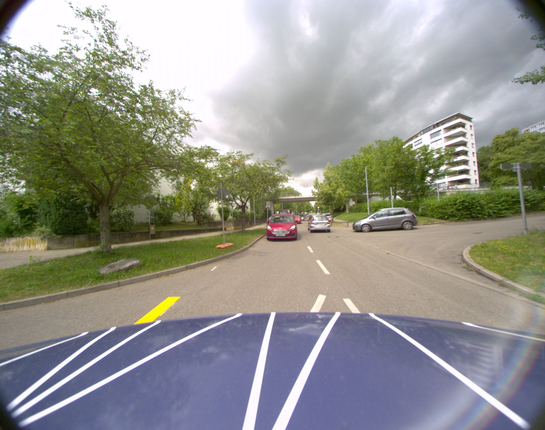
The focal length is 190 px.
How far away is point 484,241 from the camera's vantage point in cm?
845

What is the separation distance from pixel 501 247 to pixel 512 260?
7.20ft

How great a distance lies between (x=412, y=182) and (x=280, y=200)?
27572 millimetres

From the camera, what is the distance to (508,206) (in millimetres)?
14065

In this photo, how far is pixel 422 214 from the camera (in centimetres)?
1661

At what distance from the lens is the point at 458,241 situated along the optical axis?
886 cm

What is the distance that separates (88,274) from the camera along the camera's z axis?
542 cm

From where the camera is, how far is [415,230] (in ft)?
44.6

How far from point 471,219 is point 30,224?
30071mm

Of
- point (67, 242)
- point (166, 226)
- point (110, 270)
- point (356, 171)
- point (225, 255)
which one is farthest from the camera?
point (356, 171)

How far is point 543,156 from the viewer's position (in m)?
13.3

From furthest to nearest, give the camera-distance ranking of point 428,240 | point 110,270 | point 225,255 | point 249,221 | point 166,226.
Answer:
1. point 249,221
2. point 166,226
3. point 428,240
4. point 225,255
5. point 110,270

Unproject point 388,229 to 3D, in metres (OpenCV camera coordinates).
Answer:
(7.94, 0.85, 13.25)

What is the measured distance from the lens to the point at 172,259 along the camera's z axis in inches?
269

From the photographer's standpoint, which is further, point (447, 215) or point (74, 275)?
point (447, 215)

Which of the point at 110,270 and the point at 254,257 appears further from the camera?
the point at 254,257

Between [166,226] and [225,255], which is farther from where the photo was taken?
[166,226]

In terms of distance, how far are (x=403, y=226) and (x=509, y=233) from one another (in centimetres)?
455

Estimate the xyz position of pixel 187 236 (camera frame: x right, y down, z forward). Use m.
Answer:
(-7.17, 1.63, 16.01)

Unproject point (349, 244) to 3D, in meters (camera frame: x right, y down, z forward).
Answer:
(4.15, 1.50, 10.38)

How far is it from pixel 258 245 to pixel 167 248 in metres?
4.76

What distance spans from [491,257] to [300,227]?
1931cm

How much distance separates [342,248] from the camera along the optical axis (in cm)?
961
